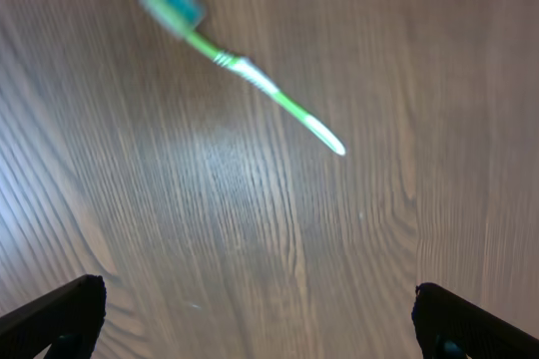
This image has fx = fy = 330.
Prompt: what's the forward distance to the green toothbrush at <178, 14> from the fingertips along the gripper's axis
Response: 6.9 inches from the fingertips.

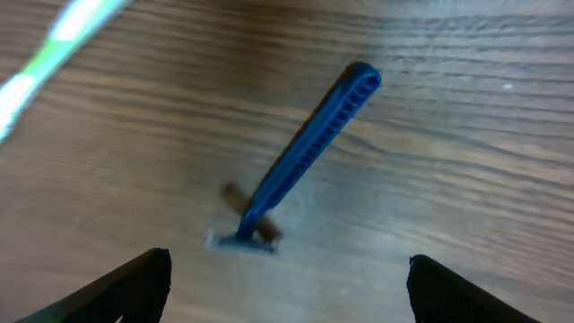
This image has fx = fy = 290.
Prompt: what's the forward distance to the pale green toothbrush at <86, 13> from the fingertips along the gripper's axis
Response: 2.7 inches from the fingertips.

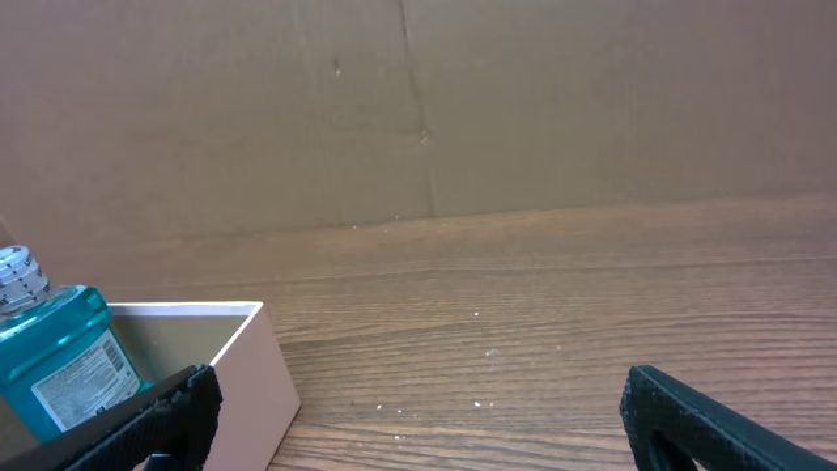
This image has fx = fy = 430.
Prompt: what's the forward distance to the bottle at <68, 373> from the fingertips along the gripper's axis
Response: 5.6 inches from the fingertips.

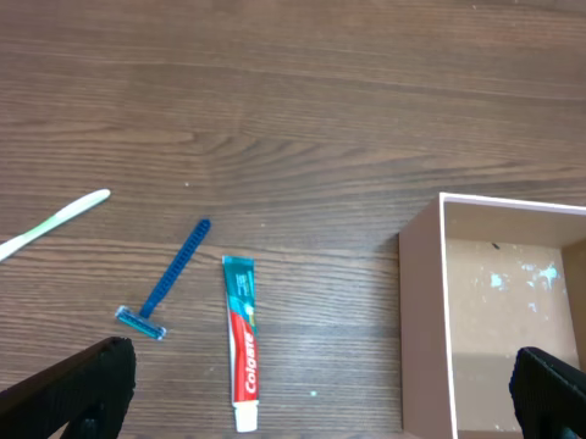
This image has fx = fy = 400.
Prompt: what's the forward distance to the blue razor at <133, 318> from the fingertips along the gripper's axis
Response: 7.7 inches from the fingertips.

